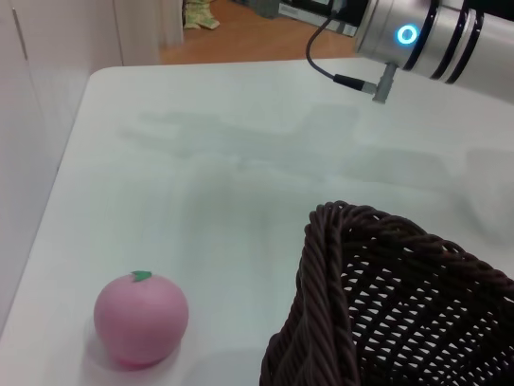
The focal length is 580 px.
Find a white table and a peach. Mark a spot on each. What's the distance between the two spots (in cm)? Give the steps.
White table: pixel (239, 189), depth ≈ 56.5 cm
Peach: pixel (140, 319), depth ≈ 36.4 cm
Offset in the image plane ≈ 12.2 cm
Depth offset = 56.5 − 36.4 = 20.1 cm
Distance = √(offset in the image plane² + depth offset²) = √(12.2² + 20.1²) = 23.5 cm
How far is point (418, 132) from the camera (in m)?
0.641
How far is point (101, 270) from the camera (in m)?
0.471
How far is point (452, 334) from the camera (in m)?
0.357
